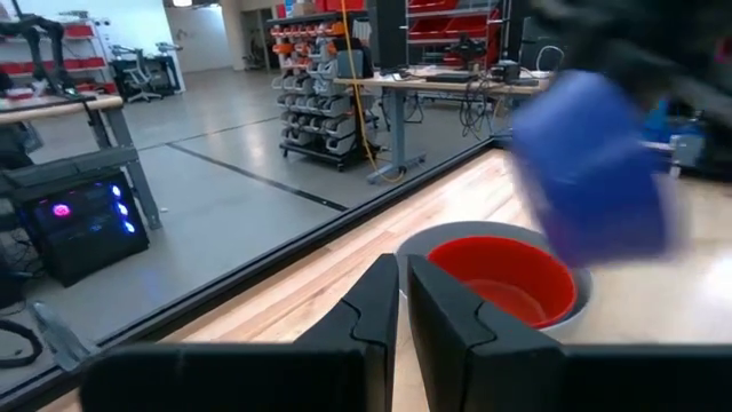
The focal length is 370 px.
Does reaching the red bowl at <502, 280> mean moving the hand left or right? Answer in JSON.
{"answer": "right"}

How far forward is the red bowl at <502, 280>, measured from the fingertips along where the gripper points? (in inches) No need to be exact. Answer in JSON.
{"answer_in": 8}

